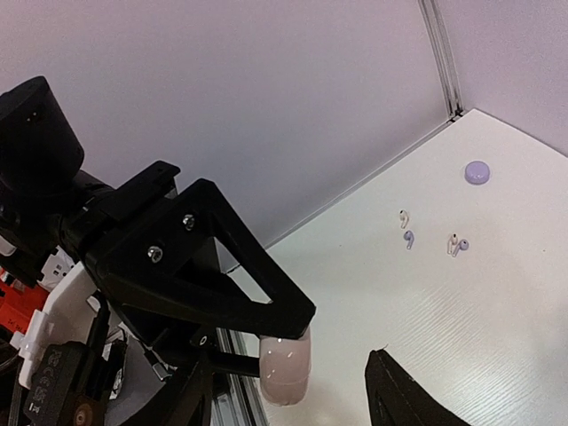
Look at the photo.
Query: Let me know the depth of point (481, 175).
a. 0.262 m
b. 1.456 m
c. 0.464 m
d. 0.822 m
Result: c
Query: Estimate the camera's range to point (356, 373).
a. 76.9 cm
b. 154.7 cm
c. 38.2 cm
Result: c
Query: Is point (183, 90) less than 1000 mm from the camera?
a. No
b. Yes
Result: b
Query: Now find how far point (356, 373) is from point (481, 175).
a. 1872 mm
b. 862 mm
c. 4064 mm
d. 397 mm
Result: d
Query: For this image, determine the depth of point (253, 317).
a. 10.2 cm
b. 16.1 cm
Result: a
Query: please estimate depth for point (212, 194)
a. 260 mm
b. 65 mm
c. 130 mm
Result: c
